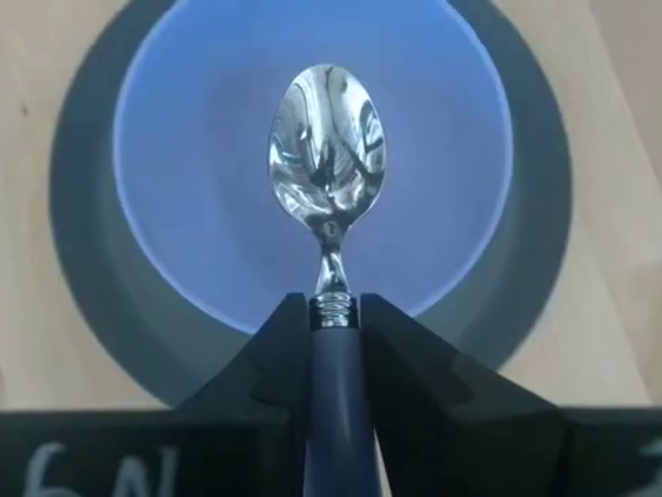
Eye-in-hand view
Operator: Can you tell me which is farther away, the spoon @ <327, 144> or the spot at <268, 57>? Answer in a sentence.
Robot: The spot at <268, 57> is farther.
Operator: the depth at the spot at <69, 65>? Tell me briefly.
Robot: About 24.2 centimeters.
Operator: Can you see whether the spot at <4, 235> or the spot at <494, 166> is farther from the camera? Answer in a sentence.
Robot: I think the spot at <4, 235>.
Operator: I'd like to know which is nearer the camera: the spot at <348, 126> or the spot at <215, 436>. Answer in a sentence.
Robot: The spot at <215, 436> is nearer the lens.
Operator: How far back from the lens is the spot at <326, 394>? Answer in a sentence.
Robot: That's 8.7 centimeters.
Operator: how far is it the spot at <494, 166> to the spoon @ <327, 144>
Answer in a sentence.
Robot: It's about 8.6 centimeters.
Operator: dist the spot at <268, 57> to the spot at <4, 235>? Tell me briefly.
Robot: Roughly 17.3 centimeters.
